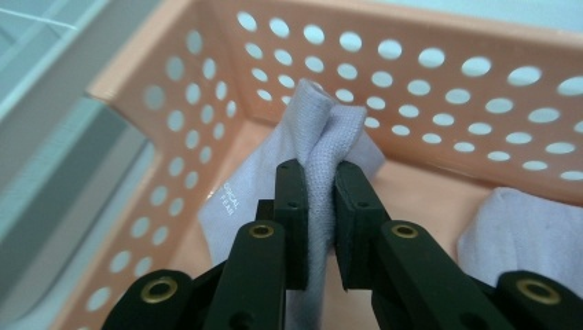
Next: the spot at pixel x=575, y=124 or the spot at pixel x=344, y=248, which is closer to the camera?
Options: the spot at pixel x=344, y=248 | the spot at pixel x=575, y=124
the spot at pixel x=344, y=248
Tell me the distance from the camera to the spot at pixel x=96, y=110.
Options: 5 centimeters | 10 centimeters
10 centimeters
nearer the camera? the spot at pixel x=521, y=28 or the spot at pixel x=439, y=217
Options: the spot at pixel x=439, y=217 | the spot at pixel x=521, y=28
the spot at pixel x=521, y=28
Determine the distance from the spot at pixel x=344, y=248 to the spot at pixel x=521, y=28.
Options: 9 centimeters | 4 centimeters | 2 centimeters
9 centimeters
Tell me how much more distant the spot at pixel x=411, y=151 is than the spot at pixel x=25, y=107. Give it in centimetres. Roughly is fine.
4 centimeters
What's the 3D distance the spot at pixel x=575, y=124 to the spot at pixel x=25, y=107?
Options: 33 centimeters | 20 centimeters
20 centimeters
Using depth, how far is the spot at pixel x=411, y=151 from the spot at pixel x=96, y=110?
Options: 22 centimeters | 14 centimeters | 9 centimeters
14 centimeters
